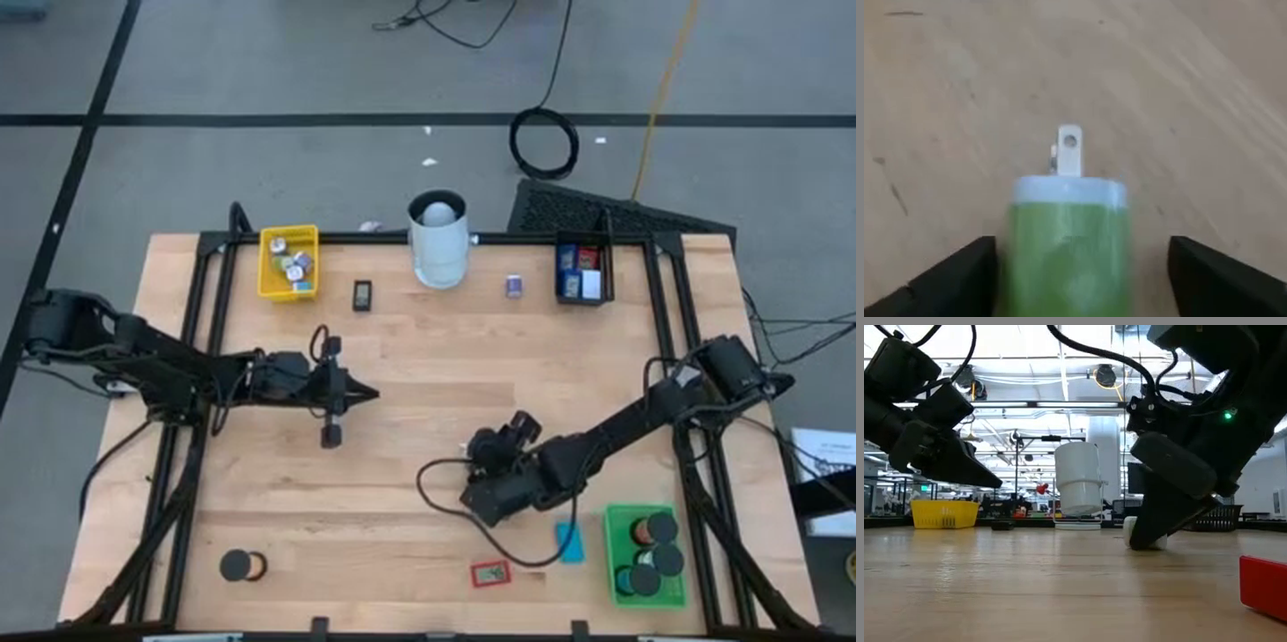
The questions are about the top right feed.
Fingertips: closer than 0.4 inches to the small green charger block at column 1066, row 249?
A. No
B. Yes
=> A
